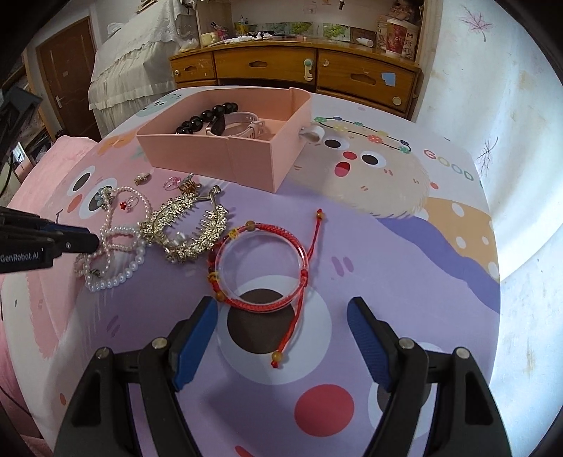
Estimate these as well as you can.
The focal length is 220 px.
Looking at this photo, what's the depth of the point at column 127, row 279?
13.4 centimetres
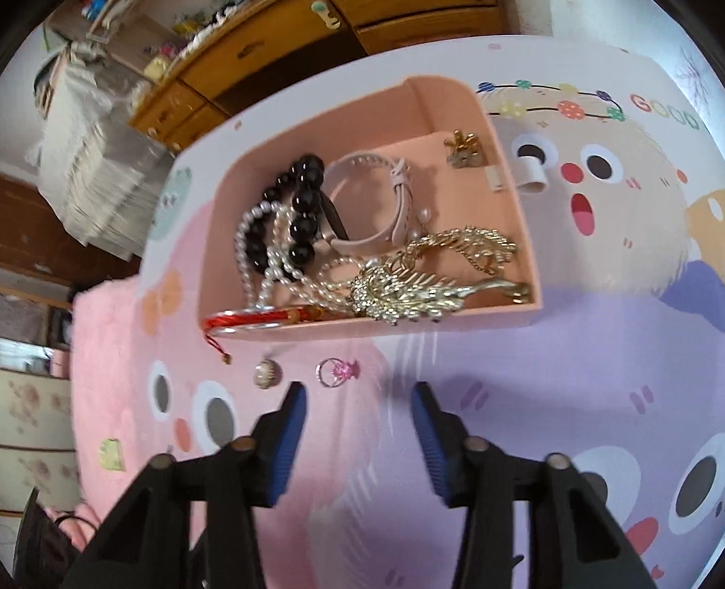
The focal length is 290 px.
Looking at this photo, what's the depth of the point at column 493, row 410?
11.7 centimetres
